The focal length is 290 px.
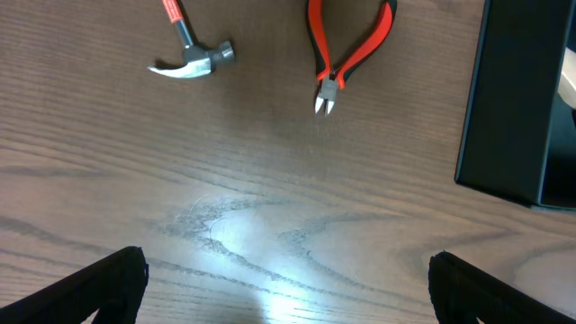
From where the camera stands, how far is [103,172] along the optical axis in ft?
0.787

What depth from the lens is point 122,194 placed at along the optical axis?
0.243m

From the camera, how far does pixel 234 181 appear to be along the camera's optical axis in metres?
0.249

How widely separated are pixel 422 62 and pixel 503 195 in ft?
0.406

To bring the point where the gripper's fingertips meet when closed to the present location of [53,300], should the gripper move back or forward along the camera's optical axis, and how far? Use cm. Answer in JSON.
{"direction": "back", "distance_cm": 3.5}

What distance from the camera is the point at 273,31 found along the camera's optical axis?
0.237 meters

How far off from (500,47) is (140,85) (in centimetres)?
29.1

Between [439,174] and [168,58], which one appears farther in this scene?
[439,174]

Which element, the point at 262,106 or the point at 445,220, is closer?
the point at 262,106

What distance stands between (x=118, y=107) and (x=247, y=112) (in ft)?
0.340

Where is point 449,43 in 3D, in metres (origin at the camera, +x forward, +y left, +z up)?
(0.249, -0.137, 0.102)

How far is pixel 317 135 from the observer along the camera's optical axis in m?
0.250

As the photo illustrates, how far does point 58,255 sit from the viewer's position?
24.5 centimetres

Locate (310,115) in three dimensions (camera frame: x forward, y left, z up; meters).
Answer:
(0.247, -0.016, 0.040)

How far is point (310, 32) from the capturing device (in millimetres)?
233

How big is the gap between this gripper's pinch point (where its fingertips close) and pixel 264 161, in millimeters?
159

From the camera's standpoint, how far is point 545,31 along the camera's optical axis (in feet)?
0.647

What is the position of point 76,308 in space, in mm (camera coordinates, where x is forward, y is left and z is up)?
(65, 48, -33)

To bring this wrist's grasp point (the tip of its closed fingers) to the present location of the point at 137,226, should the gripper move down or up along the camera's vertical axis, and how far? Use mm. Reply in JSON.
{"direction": "down", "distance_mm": 21}

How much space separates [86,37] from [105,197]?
12.9 cm

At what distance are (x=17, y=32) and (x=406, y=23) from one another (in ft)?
1.013

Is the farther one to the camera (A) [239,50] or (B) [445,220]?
(B) [445,220]

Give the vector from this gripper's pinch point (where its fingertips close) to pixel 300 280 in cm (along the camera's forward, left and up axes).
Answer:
(16.8, -1.0, -7.3)

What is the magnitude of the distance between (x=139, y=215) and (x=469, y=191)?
293 millimetres

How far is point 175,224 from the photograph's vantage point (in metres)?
0.249
